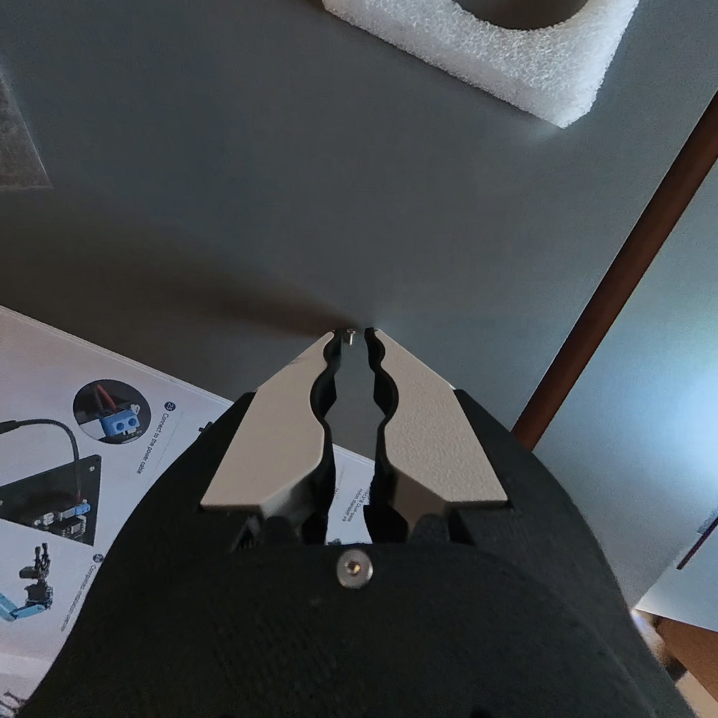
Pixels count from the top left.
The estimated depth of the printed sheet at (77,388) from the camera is 14.8 centimetres.
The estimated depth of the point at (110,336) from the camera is 14.4 centimetres.
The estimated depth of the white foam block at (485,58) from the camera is 11.8 centimetres.
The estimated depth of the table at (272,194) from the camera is 13.6 centimetres.
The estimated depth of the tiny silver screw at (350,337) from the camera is 15.5 centimetres.
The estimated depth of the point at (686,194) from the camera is 15.7 centimetres.
